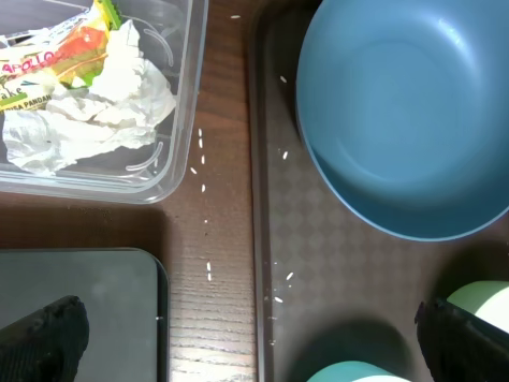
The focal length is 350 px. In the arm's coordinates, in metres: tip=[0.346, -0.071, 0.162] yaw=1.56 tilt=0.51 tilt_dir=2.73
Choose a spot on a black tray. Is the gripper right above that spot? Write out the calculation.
Black tray: at (367, 274)
Spot straight below the gripper: (201, 239)
Error right in the image ≈ 0.134 m
Error up in the image ≈ -0.030 m
Image right, in the arm's axes = (cos(yaw), sin(yaw)) = (cos(1.56), sin(1.56)) = (0.011, 1.000)
Image up, in the arm's axes = (-sin(yaw), cos(yaw)) = (-1.000, 0.011)
Move = error right * image right + error up * image up = 0.134 * (0.011, 1.000) + (-0.030) * (-1.000, 0.011) = (0.031, 0.134) m
New position = tip + move = (0.346, -0.071) + (0.031, 0.134) = (0.377, 0.063) m
Length of the move = sqrt(0.031^2 + 0.134^2) = 0.138 m
Lined up (within 0.02 m)? 0.138 >= 0.02, so no
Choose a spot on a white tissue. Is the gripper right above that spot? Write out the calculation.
White tissue: at (100, 118)
Spot straight below the gripper: (201, 239)
Error right in the image ≈ -0.066 m
Error up in the image ≈ 0.079 m
Image right, in the arm's axes = (cos(yaw), sin(yaw)) = (cos(1.56), sin(1.56)) = (0.011, 1.000)
Image up, in the arm's axes = (-sin(yaw), cos(yaw)) = (-1.000, 0.011)
Move = error right * image right + error up * image up = -0.066 * (0.011, 1.000) + 0.079 * (-1.000, 0.011) = (-0.080, -0.065) m
New position = tip + move = (0.346, -0.071) + (-0.080, -0.065) = (0.266, -0.136) m
Length of the move = sqrt((-0.080)^2 + (-0.065)^2) = 0.103 m
Lined up (within 0.02 m)? 0.103 >= 0.02, so no
